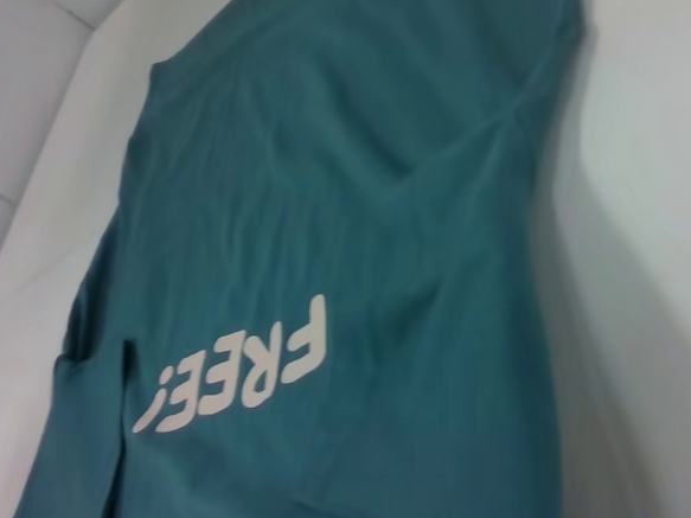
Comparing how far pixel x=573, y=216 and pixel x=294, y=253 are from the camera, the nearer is pixel x=573, y=216.
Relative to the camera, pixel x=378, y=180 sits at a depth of 41 cm.
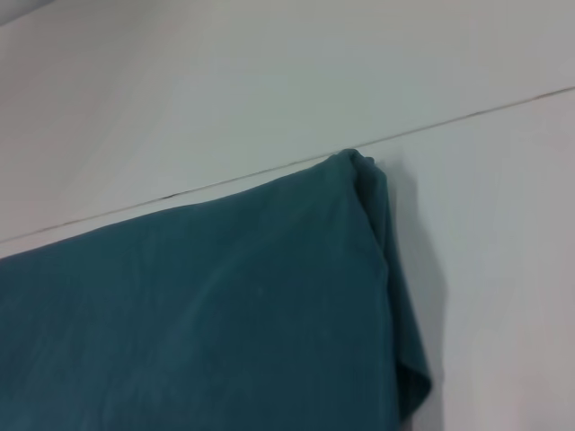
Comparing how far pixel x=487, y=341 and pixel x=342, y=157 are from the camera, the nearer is pixel x=487, y=341.
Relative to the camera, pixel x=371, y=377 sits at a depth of 27 cm.
